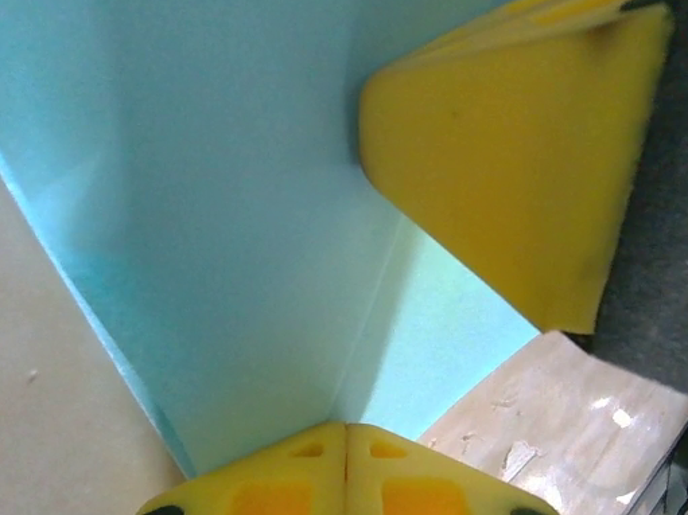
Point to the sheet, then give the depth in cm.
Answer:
(216,174), 6.5 cm

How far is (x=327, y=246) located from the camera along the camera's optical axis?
0.08 m

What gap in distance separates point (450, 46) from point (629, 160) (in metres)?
0.03

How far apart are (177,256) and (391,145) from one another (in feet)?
0.10

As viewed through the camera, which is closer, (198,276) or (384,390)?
(198,276)

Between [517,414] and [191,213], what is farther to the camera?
[517,414]

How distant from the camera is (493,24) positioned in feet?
0.23

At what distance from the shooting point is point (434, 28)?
0.265 ft

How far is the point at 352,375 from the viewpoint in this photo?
3.58 inches

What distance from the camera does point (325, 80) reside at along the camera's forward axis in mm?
71

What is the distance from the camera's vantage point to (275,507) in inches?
2.89

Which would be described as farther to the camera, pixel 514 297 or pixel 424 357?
pixel 424 357

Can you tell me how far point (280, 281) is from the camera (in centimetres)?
7.6

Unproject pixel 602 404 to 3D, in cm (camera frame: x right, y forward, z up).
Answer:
(8.5, 17.4, -4.8)

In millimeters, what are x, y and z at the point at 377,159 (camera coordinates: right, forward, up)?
(5, 74, 14)

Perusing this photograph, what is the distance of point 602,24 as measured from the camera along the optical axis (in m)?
0.04

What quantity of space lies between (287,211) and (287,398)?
1.19 inches
